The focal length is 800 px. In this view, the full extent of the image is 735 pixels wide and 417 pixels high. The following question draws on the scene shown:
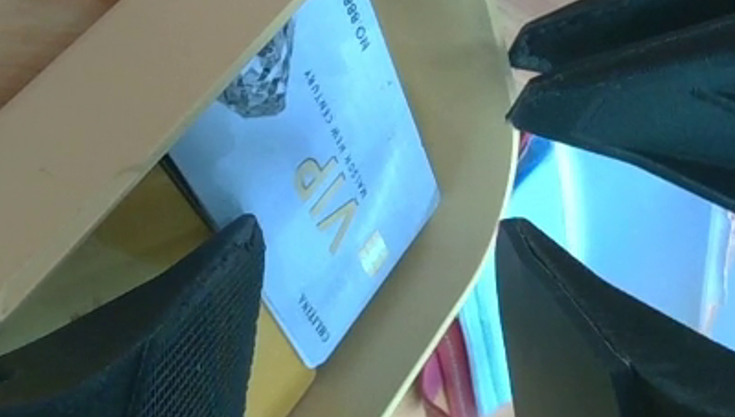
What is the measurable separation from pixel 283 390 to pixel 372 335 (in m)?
0.025

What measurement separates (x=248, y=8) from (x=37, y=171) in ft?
0.130

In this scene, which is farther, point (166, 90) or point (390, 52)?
point (390, 52)

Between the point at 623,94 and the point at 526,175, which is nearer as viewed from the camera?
the point at 623,94

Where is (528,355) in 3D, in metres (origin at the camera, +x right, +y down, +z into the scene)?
(0.023, 0.021, 0.115)

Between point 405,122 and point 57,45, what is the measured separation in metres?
0.077

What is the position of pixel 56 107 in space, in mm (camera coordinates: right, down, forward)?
(-48, -16, 122)

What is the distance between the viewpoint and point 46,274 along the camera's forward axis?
0.101m

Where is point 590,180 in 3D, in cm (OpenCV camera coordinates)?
(8.7, -1.1, 30.8)

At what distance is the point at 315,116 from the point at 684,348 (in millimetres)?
90

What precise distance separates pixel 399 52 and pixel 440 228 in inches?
1.92

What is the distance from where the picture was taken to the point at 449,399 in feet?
1.009

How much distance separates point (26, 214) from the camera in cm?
10.8

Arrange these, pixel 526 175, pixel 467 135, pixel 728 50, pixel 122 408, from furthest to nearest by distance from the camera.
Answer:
1. pixel 526 175
2. pixel 467 135
3. pixel 728 50
4. pixel 122 408

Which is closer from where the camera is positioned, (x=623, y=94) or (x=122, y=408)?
(x=122, y=408)

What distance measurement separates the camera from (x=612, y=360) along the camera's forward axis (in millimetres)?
81

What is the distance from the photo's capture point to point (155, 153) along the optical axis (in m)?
0.109

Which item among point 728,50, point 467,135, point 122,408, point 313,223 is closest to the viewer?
point 122,408

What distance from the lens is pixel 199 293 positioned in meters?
0.106

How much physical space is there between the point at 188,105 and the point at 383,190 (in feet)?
0.256

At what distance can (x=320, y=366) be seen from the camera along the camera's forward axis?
19.3 cm

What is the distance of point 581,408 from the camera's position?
86mm

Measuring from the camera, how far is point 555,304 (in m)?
0.100
